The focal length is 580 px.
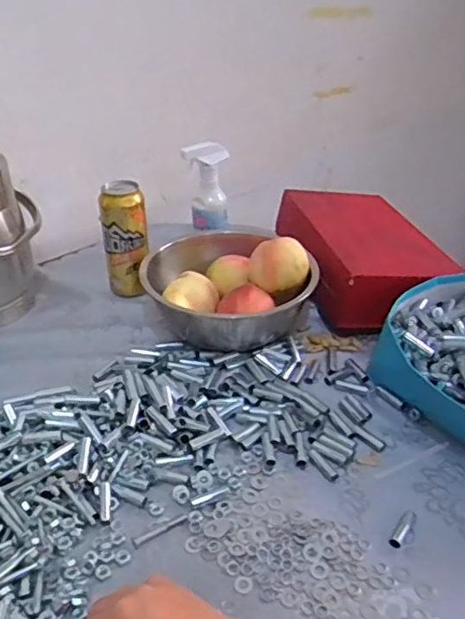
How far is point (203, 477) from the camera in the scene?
1.927ft

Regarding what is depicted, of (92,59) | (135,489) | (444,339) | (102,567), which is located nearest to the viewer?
(102,567)

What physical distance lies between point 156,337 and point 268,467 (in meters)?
0.27

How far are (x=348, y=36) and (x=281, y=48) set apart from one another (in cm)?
19.0

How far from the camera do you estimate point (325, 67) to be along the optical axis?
1.34m

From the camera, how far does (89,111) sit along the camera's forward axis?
3.358ft

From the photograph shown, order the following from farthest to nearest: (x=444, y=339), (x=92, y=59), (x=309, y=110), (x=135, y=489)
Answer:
(x=309, y=110) → (x=92, y=59) → (x=444, y=339) → (x=135, y=489)

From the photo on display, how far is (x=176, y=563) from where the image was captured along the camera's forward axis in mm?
515

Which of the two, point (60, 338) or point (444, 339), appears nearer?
point (444, 339)

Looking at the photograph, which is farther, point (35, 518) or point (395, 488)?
point (395, 488)

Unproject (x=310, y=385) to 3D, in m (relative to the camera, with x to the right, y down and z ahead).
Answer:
(0.097, 0.094, 0.714)

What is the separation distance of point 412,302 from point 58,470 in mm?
450

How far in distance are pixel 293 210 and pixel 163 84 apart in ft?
1.35

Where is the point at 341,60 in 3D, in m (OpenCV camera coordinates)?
(0.254, -0.583, 1.355)

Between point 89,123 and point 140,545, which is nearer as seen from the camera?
point 140,545

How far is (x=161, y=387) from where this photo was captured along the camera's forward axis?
2.128ft

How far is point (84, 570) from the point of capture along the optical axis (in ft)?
1.65

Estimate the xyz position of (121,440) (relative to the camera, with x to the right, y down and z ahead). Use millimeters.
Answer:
(-116, 137, 600)

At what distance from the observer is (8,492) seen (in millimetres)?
545

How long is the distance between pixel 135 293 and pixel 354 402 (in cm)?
37.8

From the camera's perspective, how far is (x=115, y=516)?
1.812 feet

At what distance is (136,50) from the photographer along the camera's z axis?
106.9cm

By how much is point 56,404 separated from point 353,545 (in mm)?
341
